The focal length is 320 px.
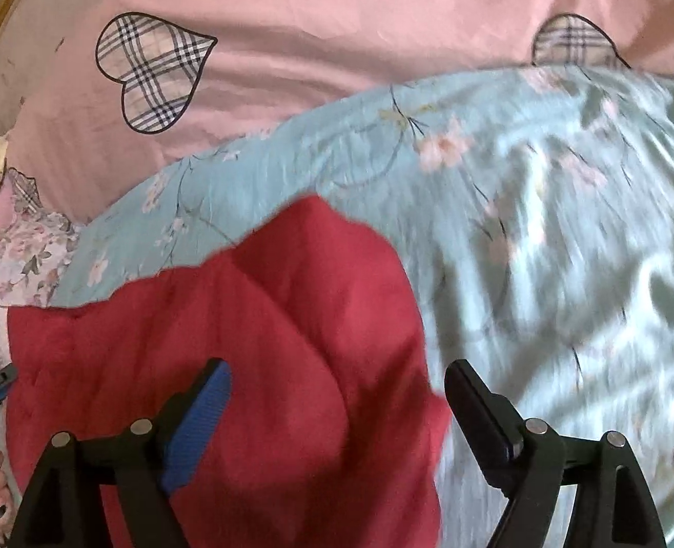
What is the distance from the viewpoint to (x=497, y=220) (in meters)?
0.226

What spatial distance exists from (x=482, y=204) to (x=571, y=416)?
0.589 ft

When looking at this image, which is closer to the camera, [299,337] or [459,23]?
[299,337]

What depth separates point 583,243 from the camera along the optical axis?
7.24 inches

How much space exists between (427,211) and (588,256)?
0.468ft

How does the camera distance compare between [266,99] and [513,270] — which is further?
[266,99]

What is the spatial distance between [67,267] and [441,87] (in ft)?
2.643

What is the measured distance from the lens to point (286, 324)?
12.4 centimetres

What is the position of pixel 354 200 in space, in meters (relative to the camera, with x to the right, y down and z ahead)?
(0.018, -0.074, 0.311)

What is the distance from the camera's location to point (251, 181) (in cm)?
37.3

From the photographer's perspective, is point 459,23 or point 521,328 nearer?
point 521,328

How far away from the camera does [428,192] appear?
274 mm

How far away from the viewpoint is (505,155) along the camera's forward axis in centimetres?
25.4

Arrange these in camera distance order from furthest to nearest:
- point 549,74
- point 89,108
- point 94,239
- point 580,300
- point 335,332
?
point 94,239
point 89,108
point 549,74
point 580,300
point 335,332

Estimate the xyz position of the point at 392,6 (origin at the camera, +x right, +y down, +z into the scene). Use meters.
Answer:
(0.064, -0.308, 0.263)

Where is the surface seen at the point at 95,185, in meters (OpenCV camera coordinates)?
(-0.473, -0.175, 0.469)

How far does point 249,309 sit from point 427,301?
0.138 metres

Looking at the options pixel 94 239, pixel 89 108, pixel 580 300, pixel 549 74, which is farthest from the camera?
pixel 94 239

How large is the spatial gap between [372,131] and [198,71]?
0.245 m

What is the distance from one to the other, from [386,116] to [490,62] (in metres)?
0.163

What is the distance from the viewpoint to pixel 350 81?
34.7cm

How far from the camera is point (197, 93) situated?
0.352 m

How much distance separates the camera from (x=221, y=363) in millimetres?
105
